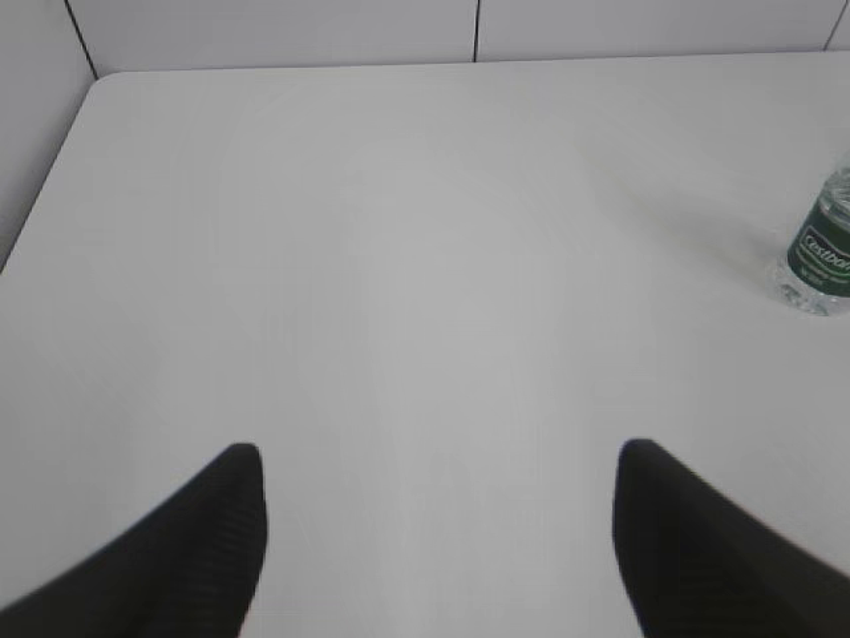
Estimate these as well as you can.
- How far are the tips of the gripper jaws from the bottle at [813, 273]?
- about 41.6 centimetres
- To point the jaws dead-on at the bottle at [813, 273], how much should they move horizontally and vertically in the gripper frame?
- right by 25.6 centimetres, then down by 6.8 centimetres
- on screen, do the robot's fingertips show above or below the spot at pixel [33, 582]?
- above
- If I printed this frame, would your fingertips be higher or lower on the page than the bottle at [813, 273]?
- lower
